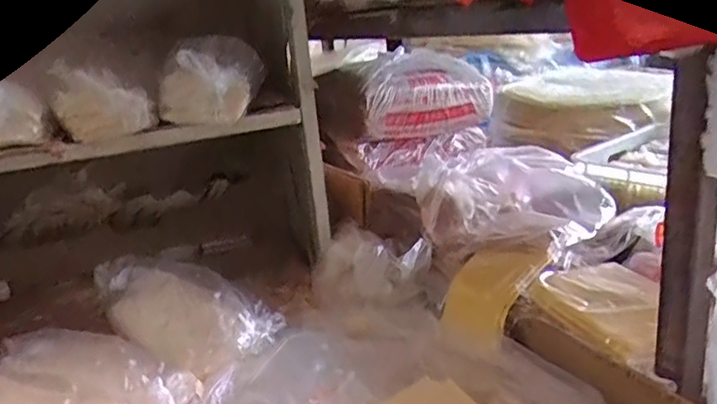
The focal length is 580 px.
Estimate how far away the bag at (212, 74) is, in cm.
92.2
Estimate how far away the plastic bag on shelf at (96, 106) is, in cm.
85.5
